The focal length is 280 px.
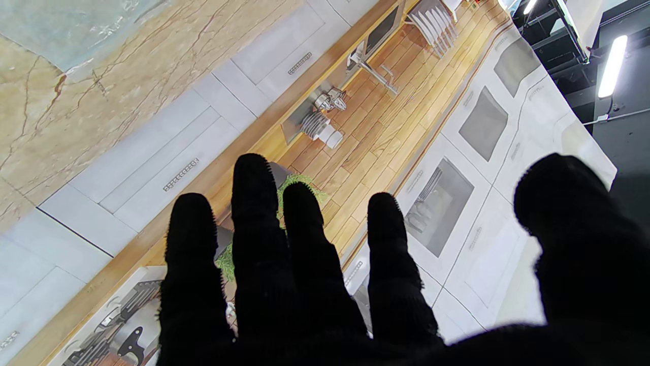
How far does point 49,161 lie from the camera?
1.086 feet

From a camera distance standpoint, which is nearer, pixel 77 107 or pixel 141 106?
pixel 77 107

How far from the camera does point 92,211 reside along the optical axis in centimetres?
44.1

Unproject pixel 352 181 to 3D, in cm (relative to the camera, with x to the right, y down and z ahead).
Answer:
(6.2, -0.1, 61.4)

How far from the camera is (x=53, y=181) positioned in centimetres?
38.3

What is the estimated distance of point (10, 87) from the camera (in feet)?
0.67

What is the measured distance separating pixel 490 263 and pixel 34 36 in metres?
0.87

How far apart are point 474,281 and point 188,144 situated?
28.24 inches

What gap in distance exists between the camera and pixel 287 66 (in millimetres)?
618

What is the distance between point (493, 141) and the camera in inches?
31.39

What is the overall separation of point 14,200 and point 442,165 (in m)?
0.78

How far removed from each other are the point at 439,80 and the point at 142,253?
0.80 metres

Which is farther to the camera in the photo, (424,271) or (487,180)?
(487,180)

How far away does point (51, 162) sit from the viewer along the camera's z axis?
1.099ft

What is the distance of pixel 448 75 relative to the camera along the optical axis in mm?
781

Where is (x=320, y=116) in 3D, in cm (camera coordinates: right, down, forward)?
(-0.9, -14.7, 61.8)

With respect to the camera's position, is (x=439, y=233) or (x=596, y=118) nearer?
(x=439, y=233)

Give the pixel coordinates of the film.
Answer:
[76, 30]
